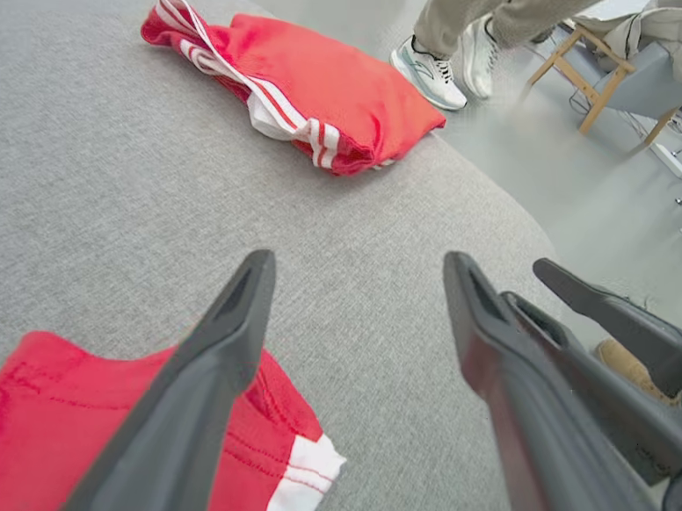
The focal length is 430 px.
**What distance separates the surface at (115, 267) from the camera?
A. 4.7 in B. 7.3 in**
B. 7.3 in

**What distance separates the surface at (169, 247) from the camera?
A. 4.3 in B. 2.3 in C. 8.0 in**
C. 8.0 in

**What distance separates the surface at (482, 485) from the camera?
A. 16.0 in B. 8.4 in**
B. 8.4 in

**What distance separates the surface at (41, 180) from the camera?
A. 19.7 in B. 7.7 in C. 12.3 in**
B. 7.7 in

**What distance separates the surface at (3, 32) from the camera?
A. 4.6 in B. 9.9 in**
B. 9.9 in

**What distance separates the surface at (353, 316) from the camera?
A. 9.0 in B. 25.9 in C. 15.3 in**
A. 9.0 in

